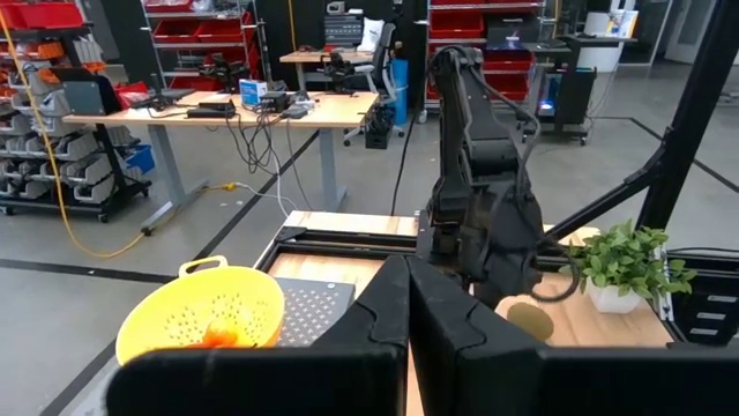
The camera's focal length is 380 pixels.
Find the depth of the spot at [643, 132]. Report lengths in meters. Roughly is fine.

3.92 meters

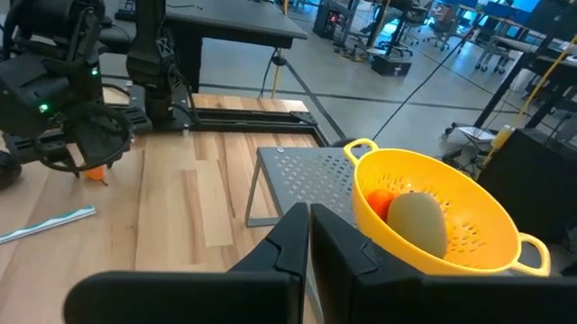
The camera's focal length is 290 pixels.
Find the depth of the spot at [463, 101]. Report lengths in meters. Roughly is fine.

4.16 meters

